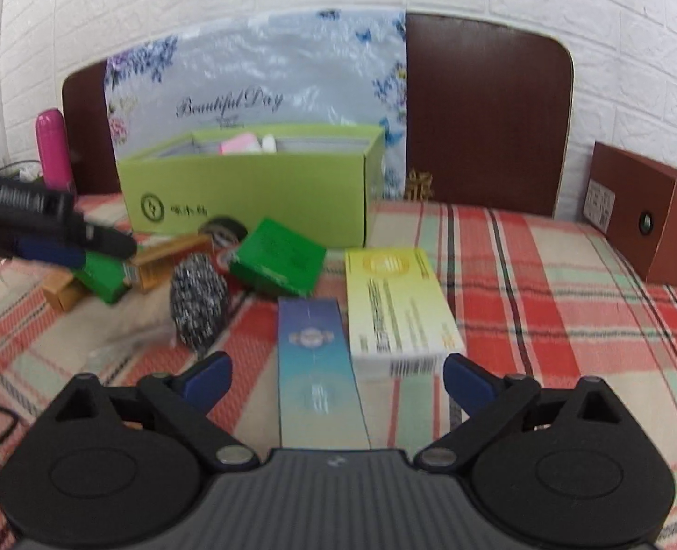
How far away from the viewer does the spot at 207,460 sit? Report lengths in meters. Reply in plain English.

It's roughly 0.055m from the lens.

Which of the two, the spot at 574,253 or the spot at 173,129, is further from the camera? Reply in plain English.

The spot at 173,129 is further away.

So how far away from us is the spot at 496,232 in this picture? Report lengths in meters. Reply in plain English.

0.334m.

